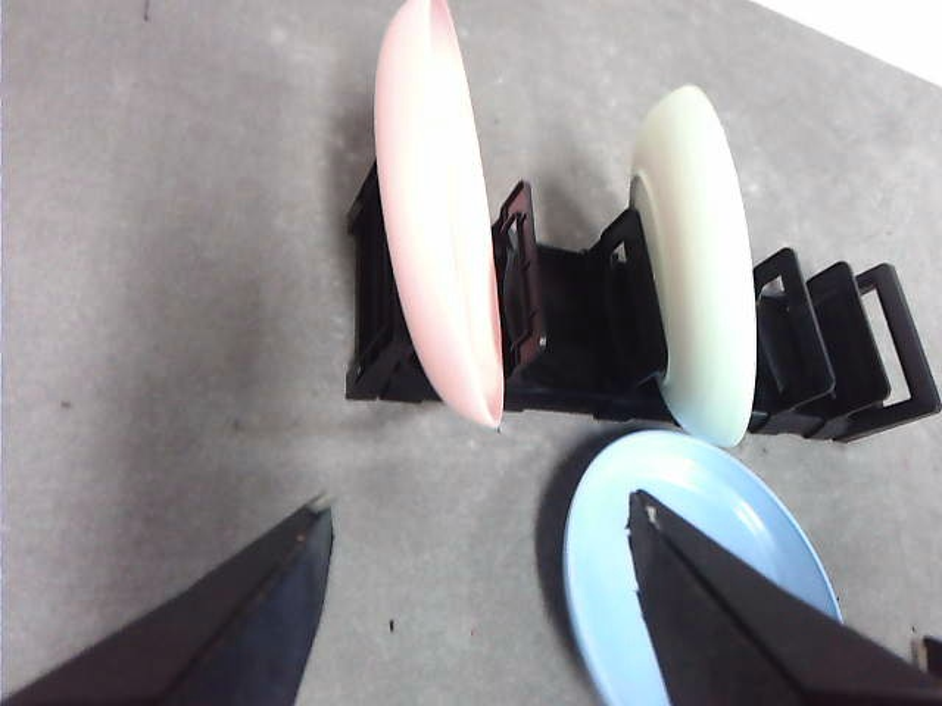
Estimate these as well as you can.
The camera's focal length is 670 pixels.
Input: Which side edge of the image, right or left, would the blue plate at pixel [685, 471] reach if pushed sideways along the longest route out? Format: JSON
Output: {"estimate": "left"}
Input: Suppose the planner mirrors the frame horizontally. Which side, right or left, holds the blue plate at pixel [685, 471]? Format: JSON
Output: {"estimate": "left"}
